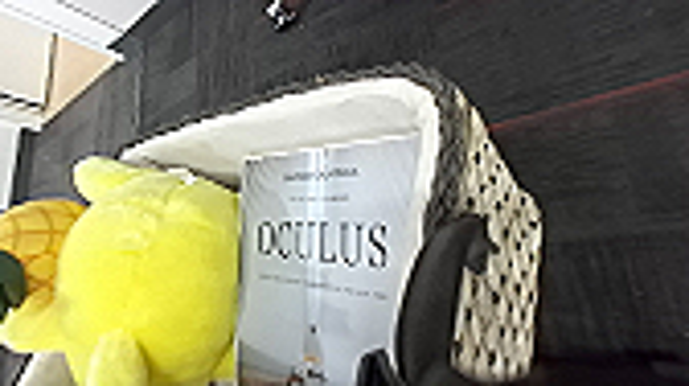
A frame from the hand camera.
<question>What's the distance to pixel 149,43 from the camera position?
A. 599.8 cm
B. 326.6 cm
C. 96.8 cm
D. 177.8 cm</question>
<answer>D. 177.8 cm</answer>
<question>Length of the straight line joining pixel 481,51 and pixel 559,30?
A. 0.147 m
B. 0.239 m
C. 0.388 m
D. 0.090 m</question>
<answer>A. 0.147 m</answer>
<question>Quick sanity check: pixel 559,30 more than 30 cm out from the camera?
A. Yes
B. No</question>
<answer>A. Yes</answer>
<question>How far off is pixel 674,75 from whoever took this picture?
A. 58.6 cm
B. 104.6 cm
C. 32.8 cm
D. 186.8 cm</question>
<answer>A. 58.6 cm</answer>
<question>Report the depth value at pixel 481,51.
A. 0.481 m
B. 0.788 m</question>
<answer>B. 0.788 m</answer>
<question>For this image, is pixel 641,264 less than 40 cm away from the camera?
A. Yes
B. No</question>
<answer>B. No</answer>
